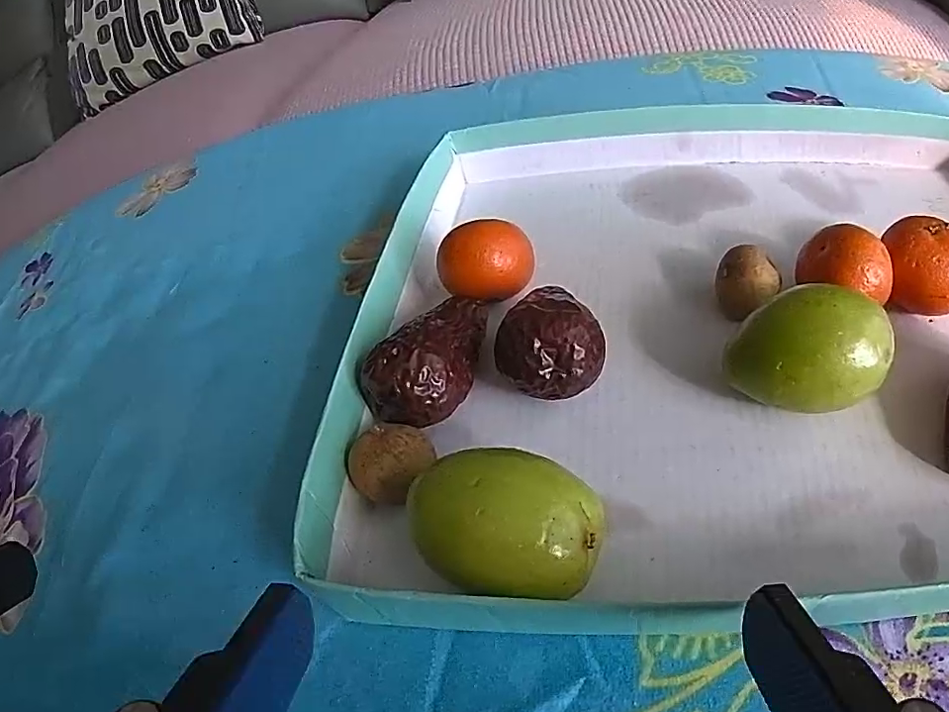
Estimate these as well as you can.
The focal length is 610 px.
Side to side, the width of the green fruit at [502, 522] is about 4.8 cm.
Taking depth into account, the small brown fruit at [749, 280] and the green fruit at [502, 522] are 12.2 cm apart.
